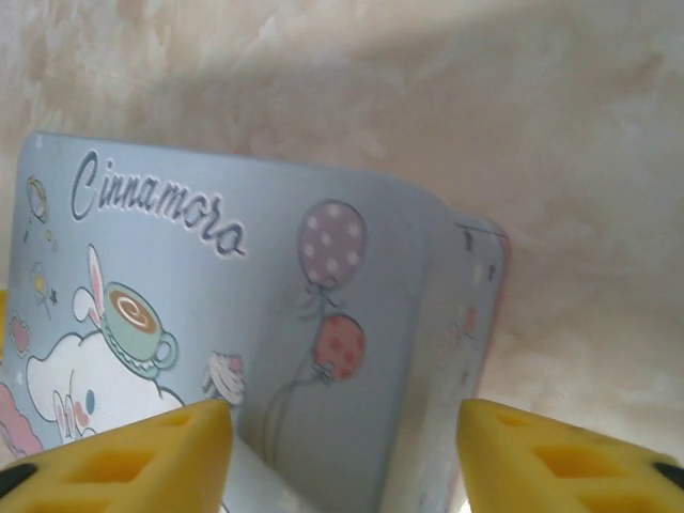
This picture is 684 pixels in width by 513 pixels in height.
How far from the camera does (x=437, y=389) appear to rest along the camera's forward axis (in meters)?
0.095

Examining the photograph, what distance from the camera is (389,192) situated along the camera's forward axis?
7.8 cm

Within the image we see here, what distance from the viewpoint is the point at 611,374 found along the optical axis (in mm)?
120

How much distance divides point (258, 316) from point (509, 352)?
85 mm

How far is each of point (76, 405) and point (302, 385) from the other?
100mm

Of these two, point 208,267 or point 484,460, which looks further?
point 208,267

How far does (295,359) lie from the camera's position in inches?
3.45

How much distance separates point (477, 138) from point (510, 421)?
0.095 meters

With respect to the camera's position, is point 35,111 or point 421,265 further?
point 35,111

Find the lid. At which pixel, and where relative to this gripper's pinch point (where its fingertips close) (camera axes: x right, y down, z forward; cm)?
[267, 289], offset (-1.7, -2.9, -0.1)

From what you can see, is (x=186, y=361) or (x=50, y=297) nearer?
(x=186, y=361)

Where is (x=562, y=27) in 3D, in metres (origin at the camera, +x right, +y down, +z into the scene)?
(0.067, -0.071, 0.126)

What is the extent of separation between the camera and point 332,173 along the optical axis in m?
0.084

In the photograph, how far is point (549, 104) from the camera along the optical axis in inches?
5.03

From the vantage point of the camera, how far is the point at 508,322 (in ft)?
0.444

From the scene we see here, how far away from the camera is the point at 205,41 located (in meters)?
0.215

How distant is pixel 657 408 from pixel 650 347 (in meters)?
0.017

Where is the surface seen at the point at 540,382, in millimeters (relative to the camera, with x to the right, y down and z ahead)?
(62, 38, 130)
